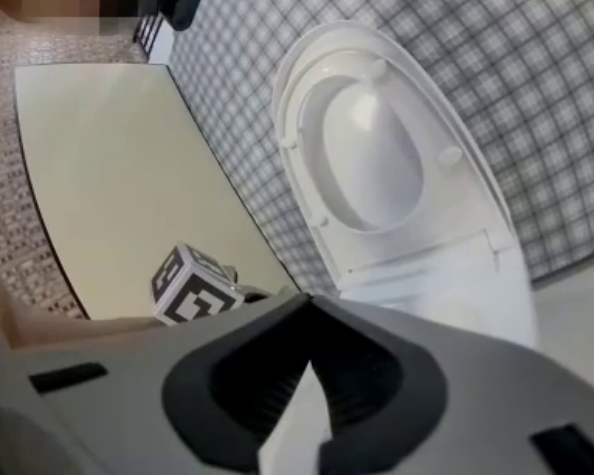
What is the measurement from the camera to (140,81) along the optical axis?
93.7 cm

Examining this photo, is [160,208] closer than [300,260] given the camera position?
Yes

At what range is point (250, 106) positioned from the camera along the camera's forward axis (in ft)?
2.688

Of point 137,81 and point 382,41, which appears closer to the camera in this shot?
point 382,41

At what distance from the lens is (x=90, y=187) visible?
2.411ft

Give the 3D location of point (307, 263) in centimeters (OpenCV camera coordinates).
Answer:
(5.1, 12.3, 113.7)

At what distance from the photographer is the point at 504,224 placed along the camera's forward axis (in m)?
0.289

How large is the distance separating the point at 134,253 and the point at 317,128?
814mm

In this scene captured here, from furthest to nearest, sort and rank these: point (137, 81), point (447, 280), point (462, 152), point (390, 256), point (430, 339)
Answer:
point (137, 81)
point (390, 256)
point (447, 280)
point (462, 152)
point (430, 339)

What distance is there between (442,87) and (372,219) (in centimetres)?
37.2

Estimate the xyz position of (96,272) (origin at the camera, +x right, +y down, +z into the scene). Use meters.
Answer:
(-0.698, 0.157, 0.707)

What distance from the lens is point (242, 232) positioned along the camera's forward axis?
1.195 metres

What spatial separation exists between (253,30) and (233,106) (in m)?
0.338

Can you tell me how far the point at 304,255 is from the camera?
111.9 centimetres

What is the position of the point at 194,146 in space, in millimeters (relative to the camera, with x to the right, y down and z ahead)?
(-543, -454, 1108)

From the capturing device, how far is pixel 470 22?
1.012 feet

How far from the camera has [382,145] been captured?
0.412m

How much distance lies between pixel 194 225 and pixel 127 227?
0.286 m

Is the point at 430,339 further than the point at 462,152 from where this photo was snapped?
No

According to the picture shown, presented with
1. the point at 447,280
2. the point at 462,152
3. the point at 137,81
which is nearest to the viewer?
the point at 462,152

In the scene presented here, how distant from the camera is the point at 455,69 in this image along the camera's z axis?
15.37 inches

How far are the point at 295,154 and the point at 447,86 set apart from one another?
0.412 m

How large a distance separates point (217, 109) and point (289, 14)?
1.910 ft
